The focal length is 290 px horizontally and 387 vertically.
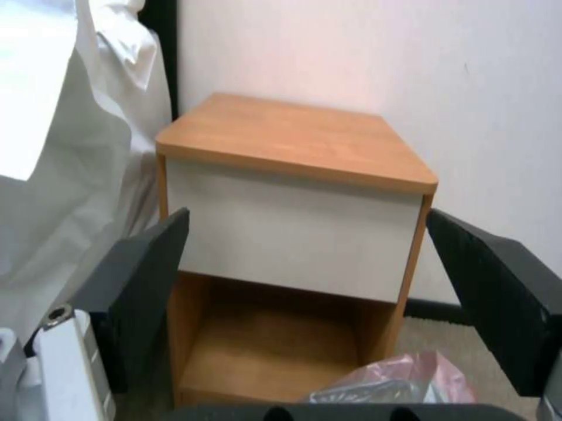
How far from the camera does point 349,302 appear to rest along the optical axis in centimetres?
75.1

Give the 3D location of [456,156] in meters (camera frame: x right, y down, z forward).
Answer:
(0.428, -0.097, 0.691)

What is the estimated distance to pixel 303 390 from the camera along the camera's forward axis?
0.566 metres

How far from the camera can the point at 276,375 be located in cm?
58.5

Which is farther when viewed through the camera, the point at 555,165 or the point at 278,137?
the point at 555,165

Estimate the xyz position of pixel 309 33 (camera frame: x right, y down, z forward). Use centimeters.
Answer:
(6.2, -29.3, 63.0)

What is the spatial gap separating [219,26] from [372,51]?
13.52 inches

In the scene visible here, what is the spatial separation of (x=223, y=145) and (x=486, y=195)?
683 mm

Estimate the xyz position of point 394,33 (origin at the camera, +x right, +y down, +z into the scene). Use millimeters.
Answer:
(246, -289, 617)

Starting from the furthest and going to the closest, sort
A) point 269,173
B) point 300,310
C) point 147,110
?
point 300,310, point 147,110, point 269,173

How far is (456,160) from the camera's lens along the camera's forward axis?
2.278 ft

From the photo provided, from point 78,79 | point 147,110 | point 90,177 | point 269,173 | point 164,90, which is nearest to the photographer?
point 78,79

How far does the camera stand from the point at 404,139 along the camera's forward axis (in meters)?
0.688

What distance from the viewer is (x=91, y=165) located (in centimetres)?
24.9

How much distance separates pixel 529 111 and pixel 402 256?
50.1 cm

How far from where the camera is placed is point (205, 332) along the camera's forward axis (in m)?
0.644

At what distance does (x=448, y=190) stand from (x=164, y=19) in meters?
0.731

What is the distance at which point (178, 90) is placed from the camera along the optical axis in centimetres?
67.8

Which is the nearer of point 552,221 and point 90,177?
point 90,177

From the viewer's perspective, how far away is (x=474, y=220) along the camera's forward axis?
2.434 ft

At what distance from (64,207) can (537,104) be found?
882mm

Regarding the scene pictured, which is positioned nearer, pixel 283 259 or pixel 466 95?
pixel 283 259

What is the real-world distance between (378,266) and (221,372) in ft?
1.177
